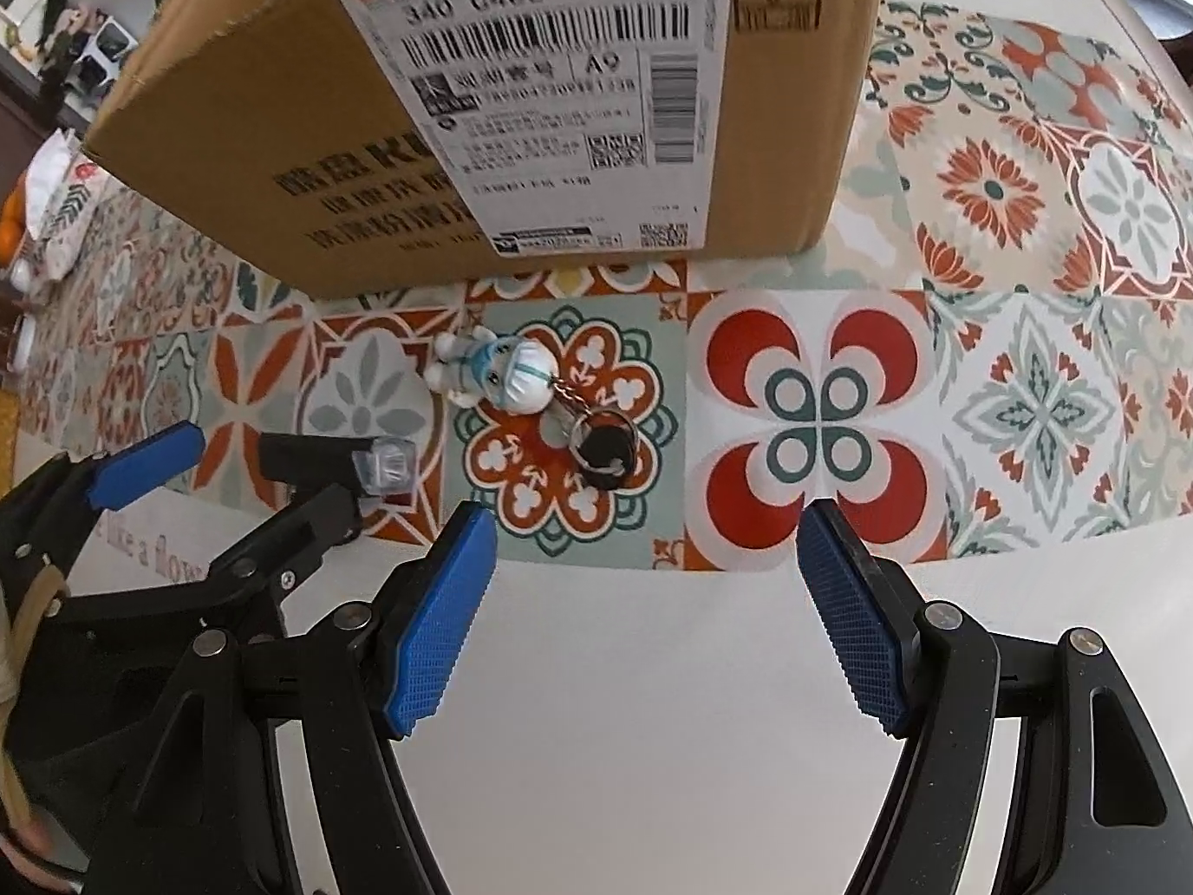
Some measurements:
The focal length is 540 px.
Operator: Give me the depth of the figurine @ [476, 367].
Robot: Approximately 17.6cm.
Operator: What width must the gripper clear to close on the figurine @ [476, 367]?
Robot: It measures about 2.2cm.
Operator: What's the camera depth reading for the white shipping label @ [553, 58]?
Robot: That's 9.9cm.
Operator: Tell me the distance from the viewpoint to the cardboard box @ [255, 113].
Robot: Looks like 9.9cm.
